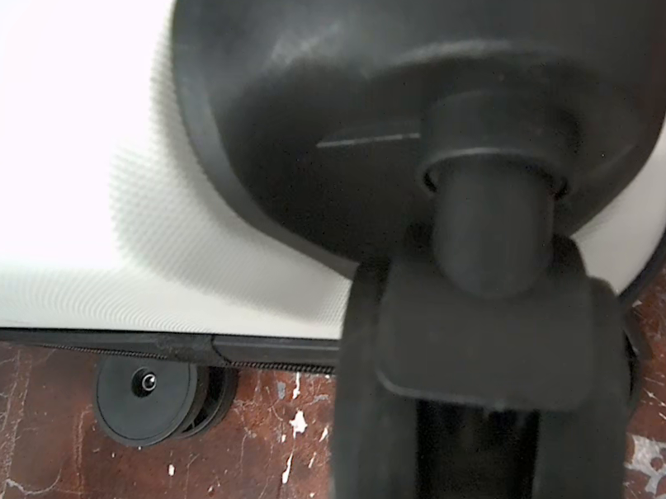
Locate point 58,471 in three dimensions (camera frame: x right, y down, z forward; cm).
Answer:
(-15.8, 12.4, 39.4)

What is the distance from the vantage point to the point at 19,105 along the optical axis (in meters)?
0.12

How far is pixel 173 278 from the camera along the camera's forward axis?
0.12 m

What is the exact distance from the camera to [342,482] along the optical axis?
6.6 centimetres

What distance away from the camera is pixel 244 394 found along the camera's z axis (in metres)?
0.34

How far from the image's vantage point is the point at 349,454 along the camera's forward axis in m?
0.07

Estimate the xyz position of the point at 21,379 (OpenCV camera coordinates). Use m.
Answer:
(-0.194, 0.078, 0.427)

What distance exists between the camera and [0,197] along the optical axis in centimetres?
11.6

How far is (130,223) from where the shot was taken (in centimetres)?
10.9

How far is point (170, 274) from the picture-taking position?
0.12 metres

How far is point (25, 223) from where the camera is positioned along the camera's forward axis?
116mm
